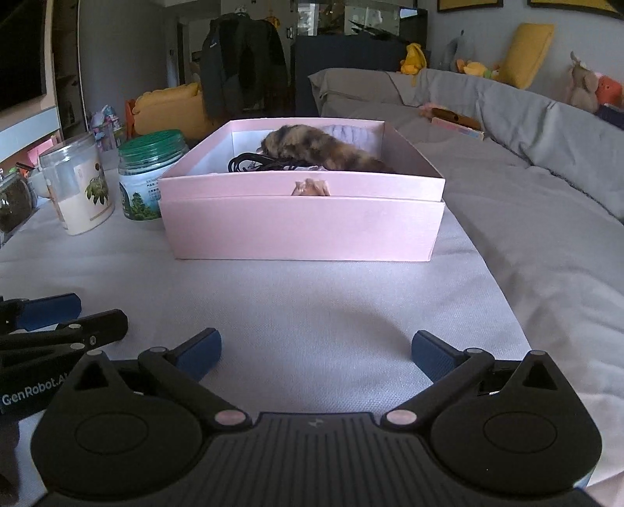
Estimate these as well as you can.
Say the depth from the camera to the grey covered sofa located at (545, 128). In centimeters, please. 71 cm
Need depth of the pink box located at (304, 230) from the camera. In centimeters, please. 20 cm
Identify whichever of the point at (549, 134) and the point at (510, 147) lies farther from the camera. the point at (510, 147)
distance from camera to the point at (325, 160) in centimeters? 24 cm
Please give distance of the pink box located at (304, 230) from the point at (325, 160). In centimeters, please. 8 cm
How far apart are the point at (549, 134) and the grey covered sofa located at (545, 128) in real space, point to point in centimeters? 3 cm
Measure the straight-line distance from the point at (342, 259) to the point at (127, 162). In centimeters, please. 20 cm
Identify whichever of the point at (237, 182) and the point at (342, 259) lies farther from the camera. the point at (342, 259)
